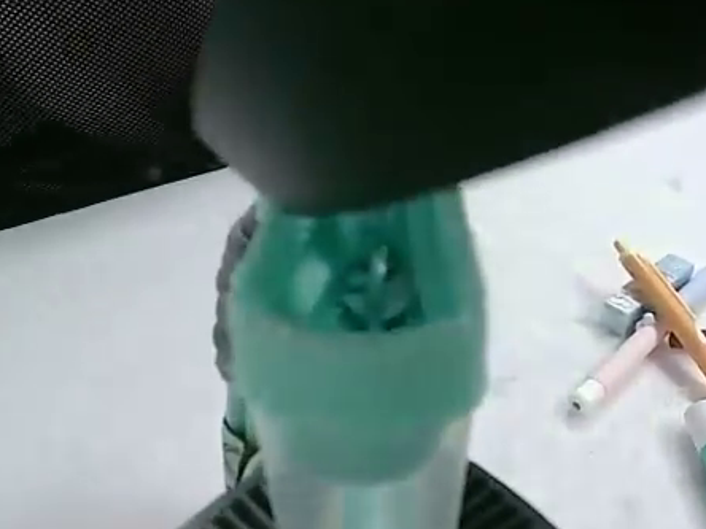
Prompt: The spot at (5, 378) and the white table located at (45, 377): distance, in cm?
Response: 1.5cm

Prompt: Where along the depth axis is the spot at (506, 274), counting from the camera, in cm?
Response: 31.9cm

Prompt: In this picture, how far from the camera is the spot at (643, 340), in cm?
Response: 28.7cm

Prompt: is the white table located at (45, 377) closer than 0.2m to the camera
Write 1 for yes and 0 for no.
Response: 0

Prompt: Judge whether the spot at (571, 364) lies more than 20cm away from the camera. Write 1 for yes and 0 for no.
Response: 1

